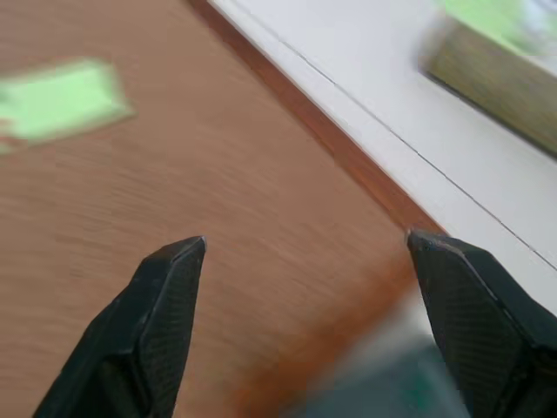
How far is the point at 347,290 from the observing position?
0.155 m

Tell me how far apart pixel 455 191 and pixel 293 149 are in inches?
4.01

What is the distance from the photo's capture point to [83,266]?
147 mm

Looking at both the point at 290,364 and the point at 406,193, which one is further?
the point at 406,193

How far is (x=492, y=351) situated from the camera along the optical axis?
0.210ft

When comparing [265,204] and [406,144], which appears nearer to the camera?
[265,204]

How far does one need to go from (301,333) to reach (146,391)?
90 millimetres

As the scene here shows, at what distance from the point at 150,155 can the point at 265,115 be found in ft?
0.237

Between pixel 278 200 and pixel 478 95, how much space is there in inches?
7.32

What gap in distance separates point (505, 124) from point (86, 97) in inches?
11.17

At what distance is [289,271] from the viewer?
0.514 ft

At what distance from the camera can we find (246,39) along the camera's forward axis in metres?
0.251

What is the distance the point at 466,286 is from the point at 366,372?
0.287 ft

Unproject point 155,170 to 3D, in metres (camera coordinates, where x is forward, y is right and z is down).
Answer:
(0.178, -0.062, -0.021)

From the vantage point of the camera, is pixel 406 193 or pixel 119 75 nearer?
pixel 406 193

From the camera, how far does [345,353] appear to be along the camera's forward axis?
0.466 feet

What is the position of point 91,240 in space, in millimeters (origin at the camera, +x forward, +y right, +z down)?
(154, -83, 14)

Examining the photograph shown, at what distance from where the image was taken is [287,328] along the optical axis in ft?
0.468

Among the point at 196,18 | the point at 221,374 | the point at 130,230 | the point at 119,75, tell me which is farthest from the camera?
the point at 196,18

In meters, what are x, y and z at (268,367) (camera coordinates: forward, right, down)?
(0.134, -0.002, 0.062)

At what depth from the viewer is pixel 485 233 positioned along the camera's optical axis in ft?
0.638

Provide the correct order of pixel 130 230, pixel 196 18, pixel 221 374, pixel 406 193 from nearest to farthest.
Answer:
pixel 221 374
pixel 130 230
pixel 406 193
pixel 196 18

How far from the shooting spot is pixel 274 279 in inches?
6.06
